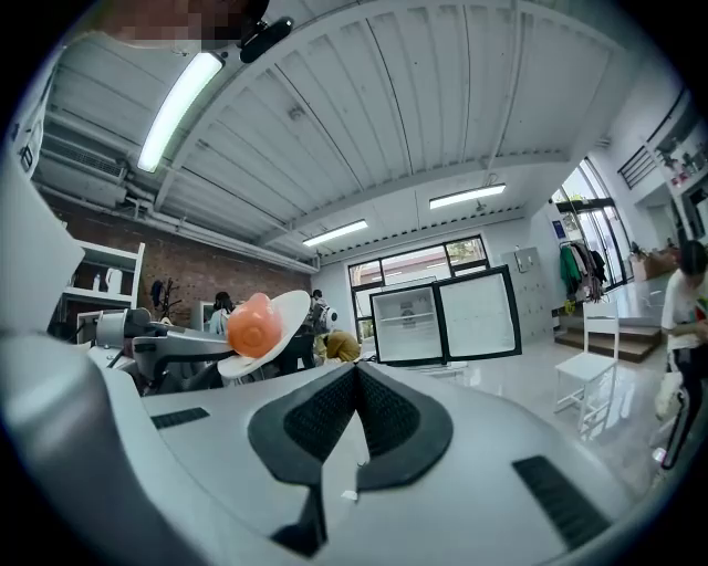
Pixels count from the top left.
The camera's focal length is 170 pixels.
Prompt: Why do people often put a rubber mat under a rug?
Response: To stop it slipping

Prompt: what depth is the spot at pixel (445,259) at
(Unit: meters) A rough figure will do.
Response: 3.6 m.

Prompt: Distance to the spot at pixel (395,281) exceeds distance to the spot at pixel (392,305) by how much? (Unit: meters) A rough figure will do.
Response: 2.8 m.

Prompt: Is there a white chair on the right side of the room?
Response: Yes, a white chair stands on the floor on the right.

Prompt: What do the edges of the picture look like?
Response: The corners are dark and the view is strongly curved, as with a fisheye lens.

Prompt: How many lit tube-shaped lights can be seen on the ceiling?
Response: There are three lit ceiling lights.

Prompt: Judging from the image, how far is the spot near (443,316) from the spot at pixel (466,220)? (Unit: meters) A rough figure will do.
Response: 3.5 m.

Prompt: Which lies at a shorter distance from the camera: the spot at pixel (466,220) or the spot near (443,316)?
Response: The spot near (443,316).

